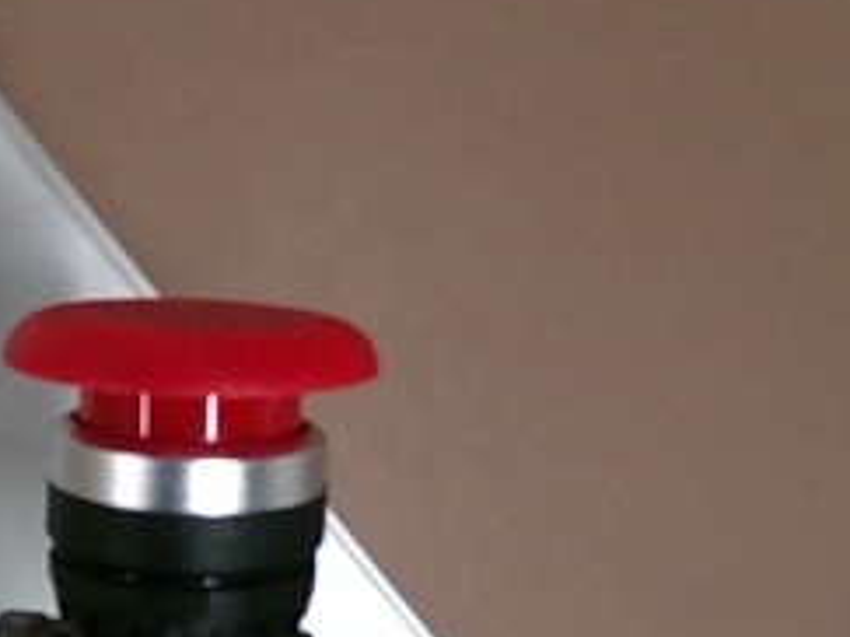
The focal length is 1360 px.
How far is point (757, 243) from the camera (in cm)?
42.1
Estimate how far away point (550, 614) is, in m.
0.41
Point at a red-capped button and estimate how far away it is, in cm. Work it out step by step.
Location: (176, 372)
Endpoints: (33, 376), (372, 376)
Span in the image = 372 - 33 = 339 px
Actual span: about 3.6 cm
Distance from the camera = focal length * actual span / span in the image = 1360 * 3.6 / 339 = 14.4 cm
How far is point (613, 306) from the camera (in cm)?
41.5
